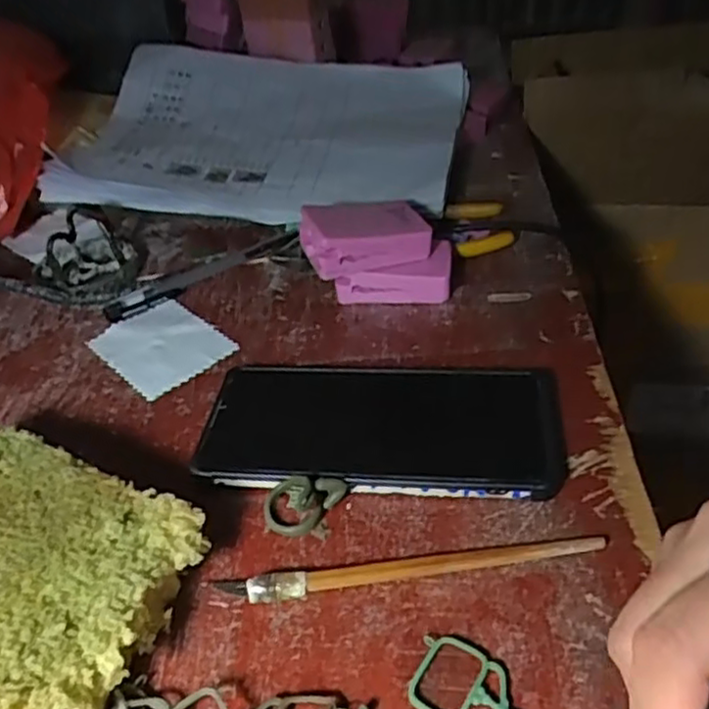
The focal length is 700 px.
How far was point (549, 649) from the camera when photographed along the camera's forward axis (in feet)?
0.825

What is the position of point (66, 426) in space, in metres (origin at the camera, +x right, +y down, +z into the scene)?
(-0.153, 0.038, 0.373)

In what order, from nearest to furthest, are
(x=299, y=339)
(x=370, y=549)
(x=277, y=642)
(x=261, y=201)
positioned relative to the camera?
(x=277, y=642), (x=370, y=549), (x=299, y=339), (x=261, y=201)

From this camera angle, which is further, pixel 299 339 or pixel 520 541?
pixel 299 339

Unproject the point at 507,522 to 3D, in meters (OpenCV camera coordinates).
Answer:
(0.064, 0.071, 0.296)

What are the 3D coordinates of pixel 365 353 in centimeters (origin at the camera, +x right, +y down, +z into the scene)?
(0.6, -0.1, 39.8)

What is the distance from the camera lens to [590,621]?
258 millimetres

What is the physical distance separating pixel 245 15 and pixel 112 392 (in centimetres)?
43.5

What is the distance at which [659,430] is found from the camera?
29.43 inches

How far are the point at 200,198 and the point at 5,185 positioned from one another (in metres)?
0.141

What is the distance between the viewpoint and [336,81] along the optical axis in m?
0.645

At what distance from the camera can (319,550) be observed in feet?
0.964

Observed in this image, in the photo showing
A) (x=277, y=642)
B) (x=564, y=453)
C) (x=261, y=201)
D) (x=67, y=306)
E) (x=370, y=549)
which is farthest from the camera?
(x=261, y=201)

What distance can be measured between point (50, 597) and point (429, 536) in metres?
0.146

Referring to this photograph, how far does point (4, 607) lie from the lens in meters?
0.240

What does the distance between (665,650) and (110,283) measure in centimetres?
39.4

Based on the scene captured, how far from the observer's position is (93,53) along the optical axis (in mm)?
622

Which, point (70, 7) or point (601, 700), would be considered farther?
point (70, 7)

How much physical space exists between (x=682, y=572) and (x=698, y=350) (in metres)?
0.541

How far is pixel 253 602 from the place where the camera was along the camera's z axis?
274 mm

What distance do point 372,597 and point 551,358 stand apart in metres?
0.168

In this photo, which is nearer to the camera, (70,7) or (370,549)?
(370,549)

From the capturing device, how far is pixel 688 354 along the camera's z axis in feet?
2.268
